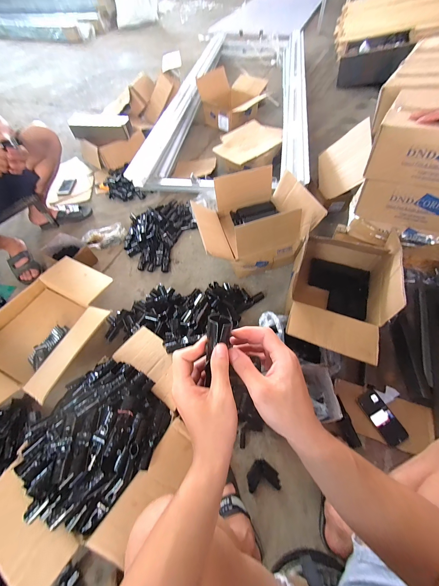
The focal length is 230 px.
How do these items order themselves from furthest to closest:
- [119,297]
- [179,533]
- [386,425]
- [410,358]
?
[119,297]
[410,358]
[386,425]
[179,533]

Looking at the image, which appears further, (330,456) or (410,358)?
(410,358)

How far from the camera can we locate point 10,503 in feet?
1.670

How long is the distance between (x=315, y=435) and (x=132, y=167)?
138.4 cm

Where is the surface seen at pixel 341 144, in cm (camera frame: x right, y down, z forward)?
(58.4, -70.9, 110.9)

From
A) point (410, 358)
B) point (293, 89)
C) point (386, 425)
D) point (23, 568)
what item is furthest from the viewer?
point (293, 89)

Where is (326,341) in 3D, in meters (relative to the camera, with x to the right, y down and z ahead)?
(0.319, 0.144, 0.689)

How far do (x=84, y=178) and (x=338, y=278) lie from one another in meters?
1.645

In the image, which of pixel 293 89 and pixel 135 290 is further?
pixel 293 89

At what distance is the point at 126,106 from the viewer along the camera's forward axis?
5.388 feet

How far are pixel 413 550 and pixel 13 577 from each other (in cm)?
76.5

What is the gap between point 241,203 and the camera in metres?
1.088

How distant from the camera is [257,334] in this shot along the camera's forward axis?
12.07 inches

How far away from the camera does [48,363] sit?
2.356 ft

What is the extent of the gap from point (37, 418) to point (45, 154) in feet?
3.685

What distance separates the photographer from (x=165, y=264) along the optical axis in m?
1.061

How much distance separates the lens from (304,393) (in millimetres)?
271

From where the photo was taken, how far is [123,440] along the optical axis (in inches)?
21.81

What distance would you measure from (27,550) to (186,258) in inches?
38.49

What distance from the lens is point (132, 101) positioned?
1669 mm

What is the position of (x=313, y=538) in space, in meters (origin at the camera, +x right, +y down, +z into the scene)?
(0.237, 0.615, 0.581)

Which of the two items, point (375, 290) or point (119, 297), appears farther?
point (119, 297)

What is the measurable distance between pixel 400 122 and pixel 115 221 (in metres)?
1.253
